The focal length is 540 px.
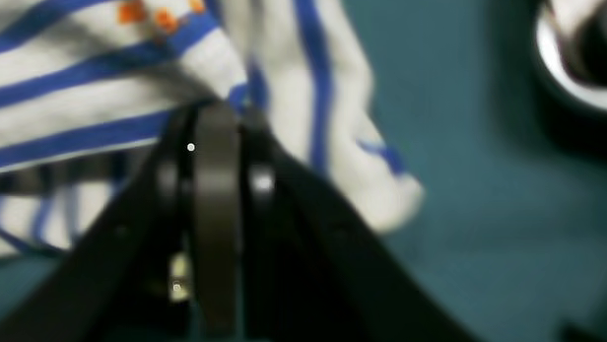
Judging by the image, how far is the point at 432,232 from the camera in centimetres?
14.8

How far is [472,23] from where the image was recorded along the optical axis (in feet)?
0.462

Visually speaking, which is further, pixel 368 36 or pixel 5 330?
pixel 368 36

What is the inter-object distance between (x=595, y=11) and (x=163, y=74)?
4.22 inches

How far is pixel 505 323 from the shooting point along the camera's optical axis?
0.147m

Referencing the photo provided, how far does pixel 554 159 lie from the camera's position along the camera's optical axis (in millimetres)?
140

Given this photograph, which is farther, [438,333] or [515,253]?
[515,253]

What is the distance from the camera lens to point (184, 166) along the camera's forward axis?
9.9 centimetres

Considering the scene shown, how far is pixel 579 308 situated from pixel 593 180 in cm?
3.2

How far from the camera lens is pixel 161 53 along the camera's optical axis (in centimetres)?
15.5

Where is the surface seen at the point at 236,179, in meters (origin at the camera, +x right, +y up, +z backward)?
(-0.012, -0.002, -0.093)

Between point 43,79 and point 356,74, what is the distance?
0.100 m

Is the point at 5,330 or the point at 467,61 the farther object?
the point at 467,61

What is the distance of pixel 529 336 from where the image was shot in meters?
0.146

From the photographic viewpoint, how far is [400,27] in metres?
0.144

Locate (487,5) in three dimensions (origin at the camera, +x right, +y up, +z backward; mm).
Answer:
(44, 41, -140)

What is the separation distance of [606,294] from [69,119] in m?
0.155

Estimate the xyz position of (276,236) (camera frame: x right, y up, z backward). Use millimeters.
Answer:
(-5, -11, -92)

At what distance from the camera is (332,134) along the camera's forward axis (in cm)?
13.4

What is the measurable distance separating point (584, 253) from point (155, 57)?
0.125 meters

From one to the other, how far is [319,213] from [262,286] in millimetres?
19
